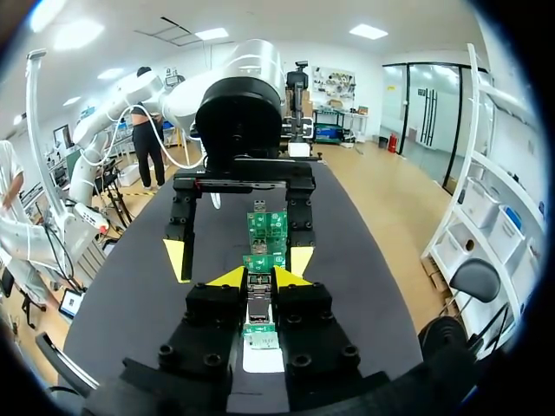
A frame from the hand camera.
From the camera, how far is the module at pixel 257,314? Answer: Around 4.7 inches.
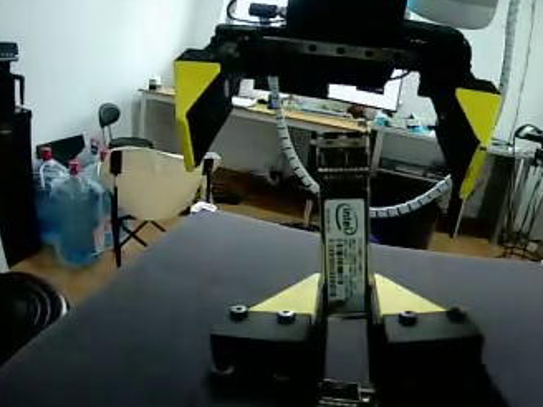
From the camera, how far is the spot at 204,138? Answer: Around 5.1 inches.
